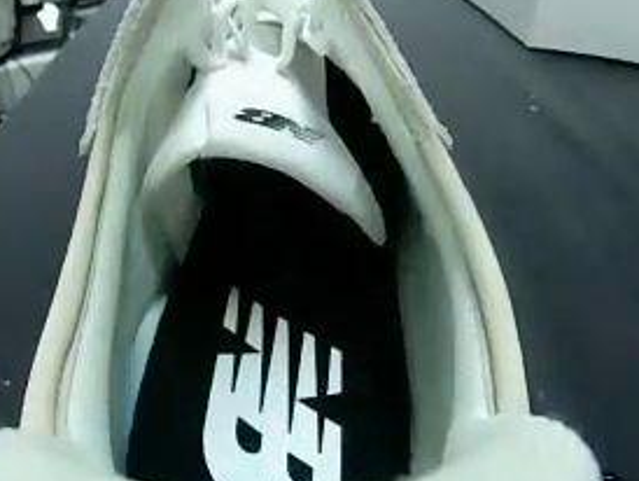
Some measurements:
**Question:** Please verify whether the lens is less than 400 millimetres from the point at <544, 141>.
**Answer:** yep

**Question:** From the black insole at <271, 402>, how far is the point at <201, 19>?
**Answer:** around 97 millimetres

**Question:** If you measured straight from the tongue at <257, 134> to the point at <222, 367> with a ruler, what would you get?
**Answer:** around 52 millimetres

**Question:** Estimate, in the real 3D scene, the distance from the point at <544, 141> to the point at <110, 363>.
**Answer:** around 262 millimetres

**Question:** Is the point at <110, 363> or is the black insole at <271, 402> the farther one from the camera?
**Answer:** the black insole at <271, 402>

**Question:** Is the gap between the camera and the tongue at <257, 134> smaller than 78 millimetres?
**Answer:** nope

